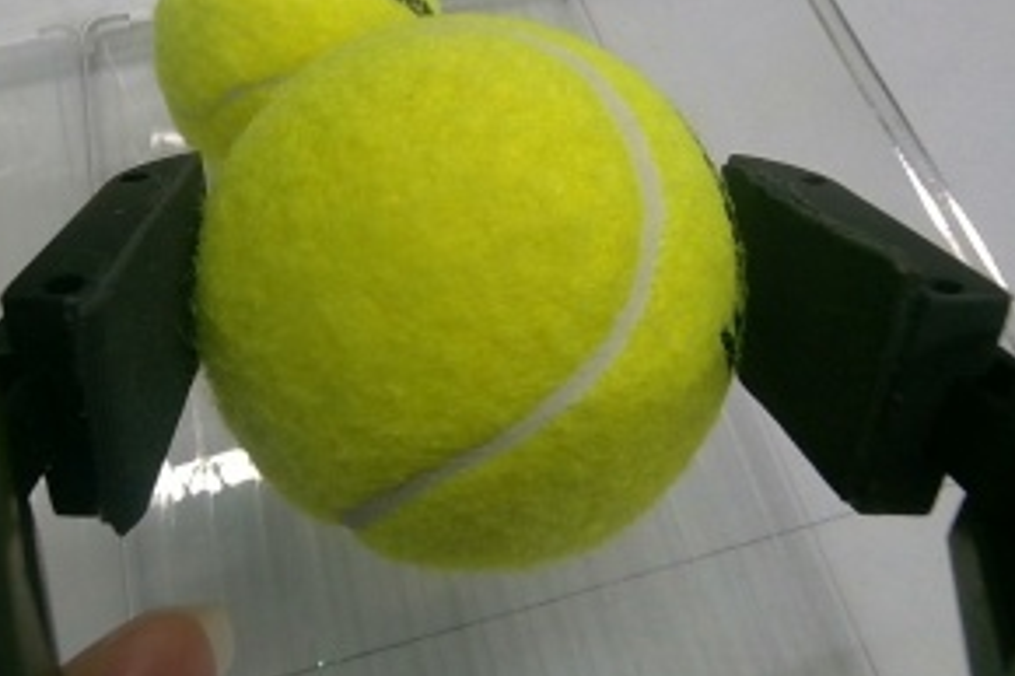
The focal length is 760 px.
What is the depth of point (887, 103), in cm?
23.3
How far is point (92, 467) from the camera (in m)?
0.078
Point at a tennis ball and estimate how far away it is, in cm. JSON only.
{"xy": [467, 257], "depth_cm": 7.8}
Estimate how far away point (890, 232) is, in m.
0.083
